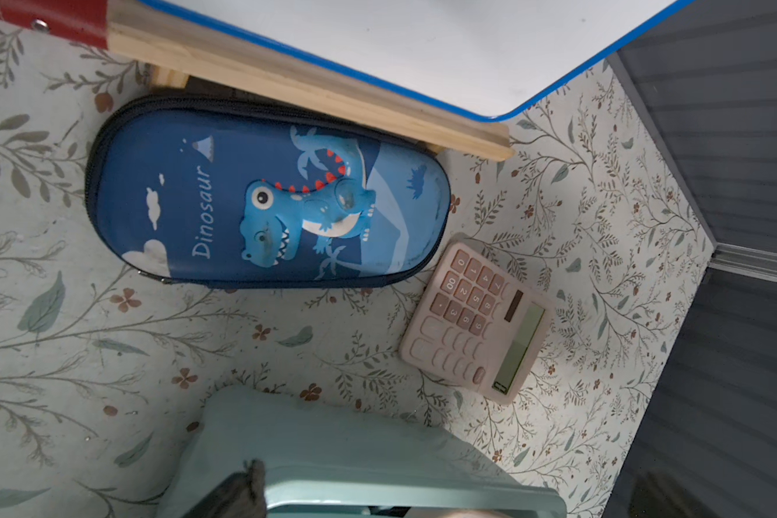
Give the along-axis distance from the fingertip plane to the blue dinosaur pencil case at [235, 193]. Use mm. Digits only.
165
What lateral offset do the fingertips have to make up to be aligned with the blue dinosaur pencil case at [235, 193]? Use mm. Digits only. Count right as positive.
-123
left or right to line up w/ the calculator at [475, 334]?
right
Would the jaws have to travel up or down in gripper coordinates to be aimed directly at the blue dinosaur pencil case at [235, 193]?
up
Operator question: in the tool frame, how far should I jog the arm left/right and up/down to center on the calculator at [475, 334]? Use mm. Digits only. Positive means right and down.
34, 145
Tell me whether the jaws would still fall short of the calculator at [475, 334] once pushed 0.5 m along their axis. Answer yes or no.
No.
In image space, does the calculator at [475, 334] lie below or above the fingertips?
Above.
